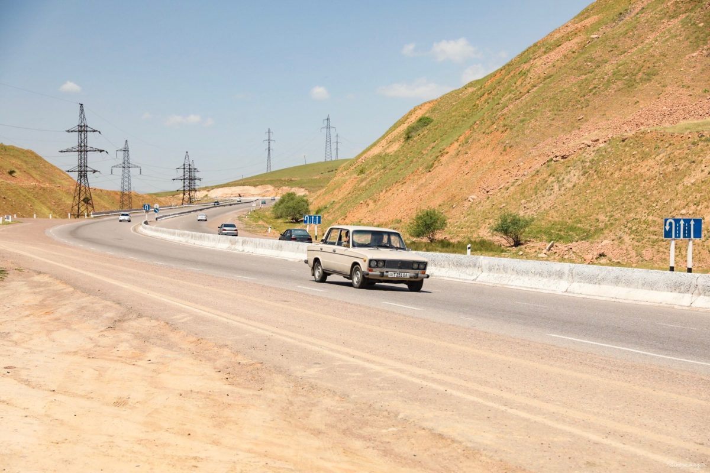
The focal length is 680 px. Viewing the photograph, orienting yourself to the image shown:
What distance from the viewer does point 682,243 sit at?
1288 inches

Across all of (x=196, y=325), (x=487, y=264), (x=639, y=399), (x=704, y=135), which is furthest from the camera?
(x=704, y=135)

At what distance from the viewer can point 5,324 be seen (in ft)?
40.9

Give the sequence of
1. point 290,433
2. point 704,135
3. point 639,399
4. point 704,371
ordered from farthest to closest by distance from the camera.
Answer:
point 704,135
point 704,371
point 639,399
point 290,433

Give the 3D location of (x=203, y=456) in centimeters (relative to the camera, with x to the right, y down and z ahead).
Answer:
(-115, 167, 518)

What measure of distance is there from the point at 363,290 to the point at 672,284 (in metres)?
8.04

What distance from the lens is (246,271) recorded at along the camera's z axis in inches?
1017

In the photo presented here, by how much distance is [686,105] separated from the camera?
43688 mm

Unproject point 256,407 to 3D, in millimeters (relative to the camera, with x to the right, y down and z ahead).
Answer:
(-991, 1717, 6891)

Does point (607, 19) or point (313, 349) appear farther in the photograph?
point (607, 19)

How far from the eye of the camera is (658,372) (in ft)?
28.3

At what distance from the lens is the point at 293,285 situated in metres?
20.3

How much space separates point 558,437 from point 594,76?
53126 millimetres

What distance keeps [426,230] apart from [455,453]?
4205cm

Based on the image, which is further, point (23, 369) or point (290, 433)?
point (23, 369)

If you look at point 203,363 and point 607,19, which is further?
point 607,19

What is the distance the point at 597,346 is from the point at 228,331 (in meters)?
5.99

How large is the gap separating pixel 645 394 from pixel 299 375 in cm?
396

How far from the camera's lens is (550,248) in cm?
3828

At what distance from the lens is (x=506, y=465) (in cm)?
525

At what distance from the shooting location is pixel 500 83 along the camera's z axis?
70.0 meters

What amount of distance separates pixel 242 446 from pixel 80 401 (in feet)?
7.09

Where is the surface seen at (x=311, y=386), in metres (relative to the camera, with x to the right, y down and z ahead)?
(-0.50, 1.72, 7.84)
